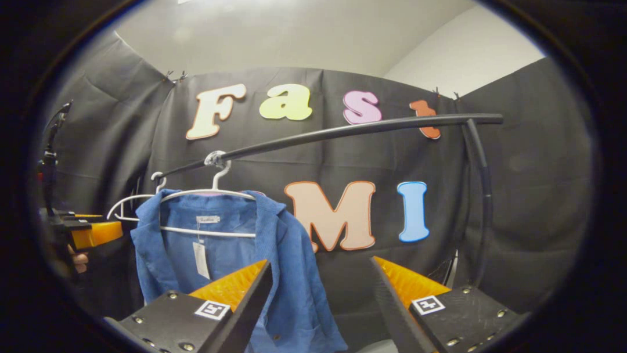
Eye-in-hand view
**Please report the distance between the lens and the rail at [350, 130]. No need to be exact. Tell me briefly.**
The rail at [350, 130] sits 25 cm from the camera.

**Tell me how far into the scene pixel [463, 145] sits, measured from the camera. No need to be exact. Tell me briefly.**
Along the camera's viewing axis, pixel [463, 145] is 84 cm out.

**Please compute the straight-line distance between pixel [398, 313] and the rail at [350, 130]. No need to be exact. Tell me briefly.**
The direct distance between pixel [398, 313] and the rail at [350, 130] works out to 24 cm.

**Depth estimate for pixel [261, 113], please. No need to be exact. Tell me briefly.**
Measured from the camera, pixel [261, 113] is 76 cm away.

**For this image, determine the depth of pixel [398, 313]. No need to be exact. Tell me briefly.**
In camera coordinates, pixel [398, 313] has a depth of 6 cm.

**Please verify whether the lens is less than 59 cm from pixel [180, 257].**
Yep.

